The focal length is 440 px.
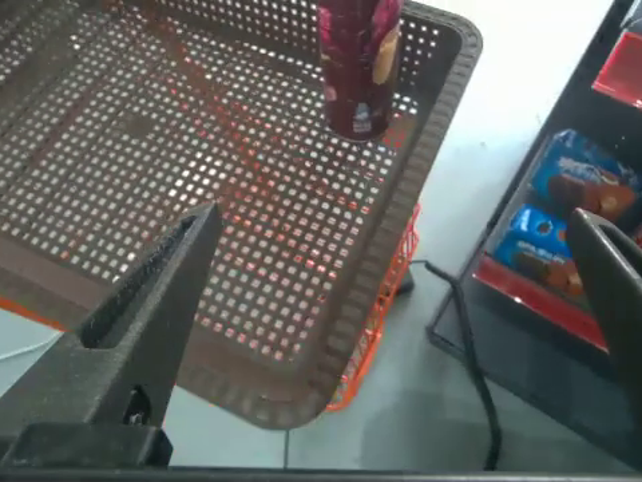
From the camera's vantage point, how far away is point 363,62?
0.327 metres

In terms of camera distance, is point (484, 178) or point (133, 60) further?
point (484, 178)

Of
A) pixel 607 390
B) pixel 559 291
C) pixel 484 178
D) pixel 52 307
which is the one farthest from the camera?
pixel 484 178

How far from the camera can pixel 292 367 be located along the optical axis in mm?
334

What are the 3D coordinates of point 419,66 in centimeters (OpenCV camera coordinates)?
(9.5, -16.7, 41.4)

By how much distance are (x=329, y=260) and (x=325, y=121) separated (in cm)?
14.7

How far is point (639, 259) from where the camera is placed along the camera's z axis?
0.097m

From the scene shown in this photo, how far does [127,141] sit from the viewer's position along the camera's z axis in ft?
1.411

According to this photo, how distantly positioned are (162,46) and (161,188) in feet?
0.573

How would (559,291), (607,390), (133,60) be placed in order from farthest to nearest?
(607,390), (559,291), (133,60)

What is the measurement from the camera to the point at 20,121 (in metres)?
0.450

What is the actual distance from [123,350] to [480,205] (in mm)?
1317

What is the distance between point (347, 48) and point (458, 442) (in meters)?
0.976

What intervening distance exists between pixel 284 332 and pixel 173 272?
0.252m

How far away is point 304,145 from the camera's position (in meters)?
0.417

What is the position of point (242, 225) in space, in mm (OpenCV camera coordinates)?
(-66, -13, 386)

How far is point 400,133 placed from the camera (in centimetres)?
41.7

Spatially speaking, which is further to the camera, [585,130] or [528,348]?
[528,348]

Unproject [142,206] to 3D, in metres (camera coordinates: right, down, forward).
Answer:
(-0.156, -0.030, 0.400)

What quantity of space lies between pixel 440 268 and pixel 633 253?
45.20 inches

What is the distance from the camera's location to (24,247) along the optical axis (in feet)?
1.288

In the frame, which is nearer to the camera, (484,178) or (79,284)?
(79,284)

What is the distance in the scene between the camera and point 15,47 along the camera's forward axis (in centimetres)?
48.9
